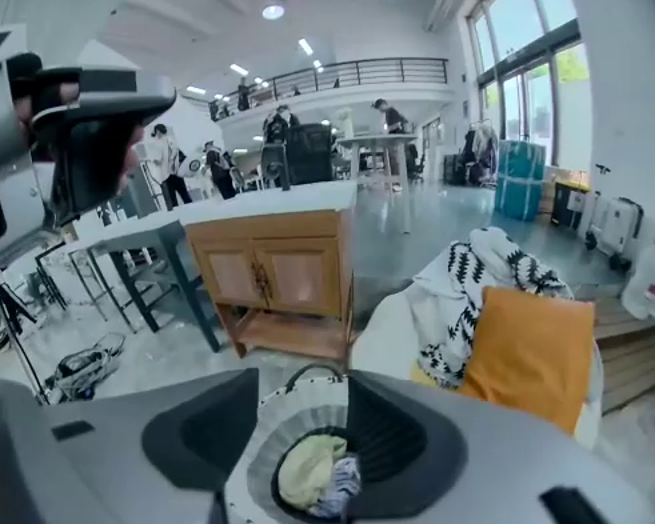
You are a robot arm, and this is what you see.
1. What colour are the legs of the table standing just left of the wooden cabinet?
Dark blue-grey
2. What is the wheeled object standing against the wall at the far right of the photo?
It is a light-coloured suitcase.
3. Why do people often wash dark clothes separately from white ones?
Dye from dark clothes can run and stain the white ones.
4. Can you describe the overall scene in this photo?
This is a large, bright indoor space with a high ceiling, tall windows and a railed upper level. Several people are in the background among tables and chairs, while furniture, fabric items and luggage are spread around the room. Parts of a gripper device show at the edges of the view.
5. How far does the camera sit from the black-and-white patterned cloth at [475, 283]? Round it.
65 cm
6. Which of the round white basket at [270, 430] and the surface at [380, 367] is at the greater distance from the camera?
the surface at [380, 367]
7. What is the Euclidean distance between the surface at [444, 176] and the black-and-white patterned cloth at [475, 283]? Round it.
633 cm
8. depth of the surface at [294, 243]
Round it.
59 cm
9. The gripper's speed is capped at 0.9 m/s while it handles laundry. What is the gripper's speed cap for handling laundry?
0.9 m/s
